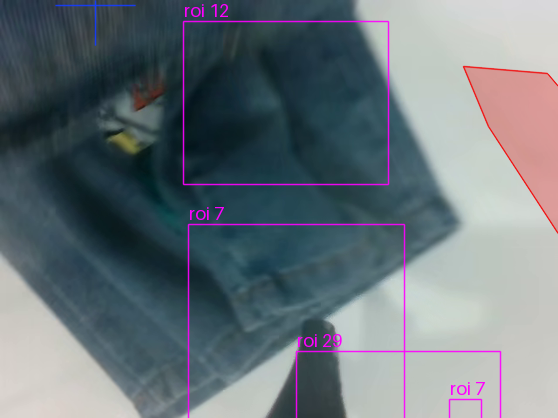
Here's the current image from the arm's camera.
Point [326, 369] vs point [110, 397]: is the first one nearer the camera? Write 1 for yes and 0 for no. 1
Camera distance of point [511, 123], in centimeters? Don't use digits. Twenty-seven centimetres
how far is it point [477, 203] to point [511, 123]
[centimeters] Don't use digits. Four centimetres
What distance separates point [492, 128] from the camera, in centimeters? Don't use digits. Twenty-seven centimetres
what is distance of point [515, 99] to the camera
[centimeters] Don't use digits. Twenty-seven centimetres
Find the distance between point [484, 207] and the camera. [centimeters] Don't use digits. Twenty-seven centimetres
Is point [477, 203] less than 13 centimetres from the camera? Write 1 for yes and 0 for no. 0
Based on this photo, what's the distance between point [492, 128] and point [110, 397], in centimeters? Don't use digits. Twenty-five centimetres
